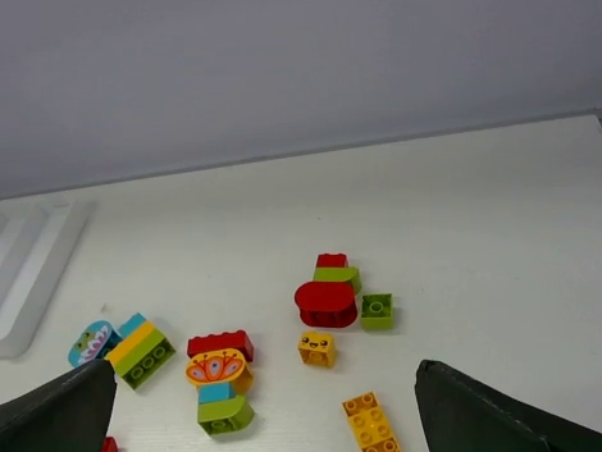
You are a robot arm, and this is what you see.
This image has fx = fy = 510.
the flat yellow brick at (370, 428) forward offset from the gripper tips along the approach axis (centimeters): 12.1
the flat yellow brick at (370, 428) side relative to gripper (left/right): right
